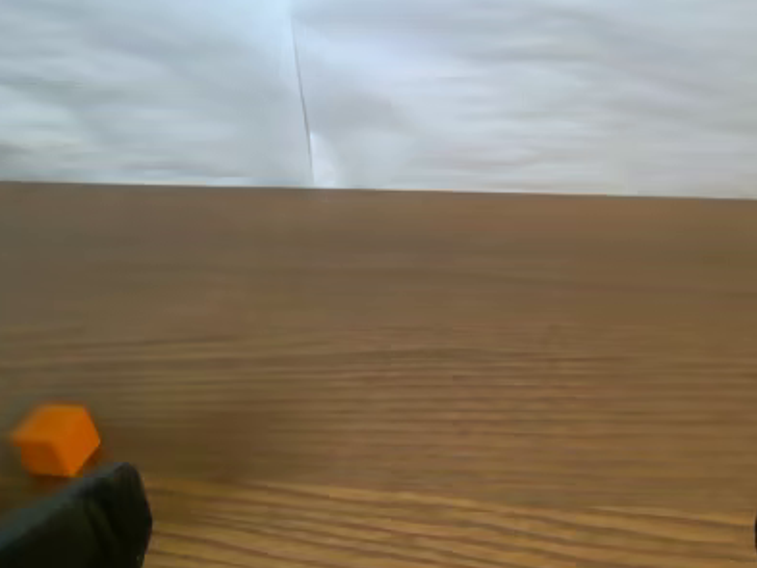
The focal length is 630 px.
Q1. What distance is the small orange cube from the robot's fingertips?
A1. 303 millimetres

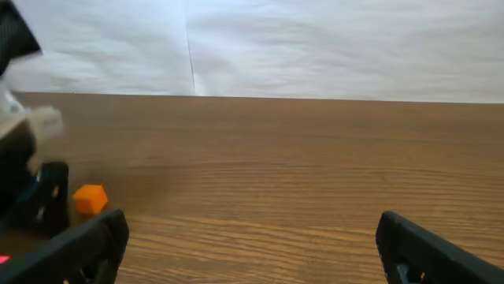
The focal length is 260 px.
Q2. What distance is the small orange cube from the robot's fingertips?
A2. 303 millimetres

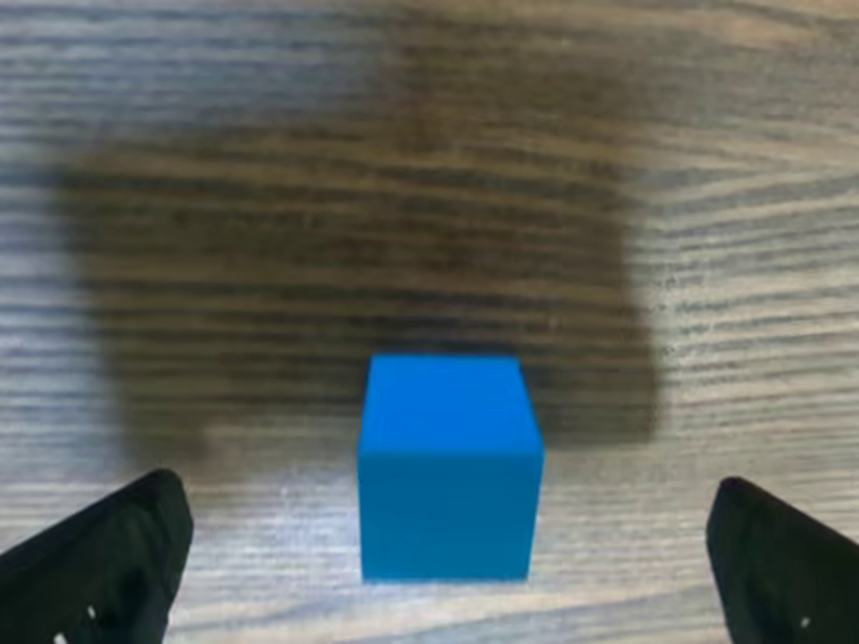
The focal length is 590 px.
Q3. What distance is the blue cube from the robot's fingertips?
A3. 23 millimetres

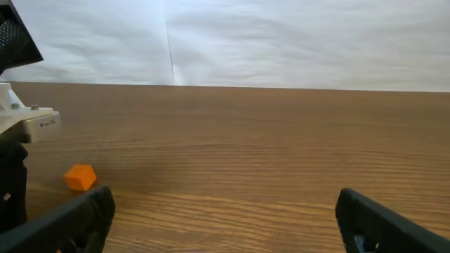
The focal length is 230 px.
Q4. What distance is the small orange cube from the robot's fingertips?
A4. 302 millimetres

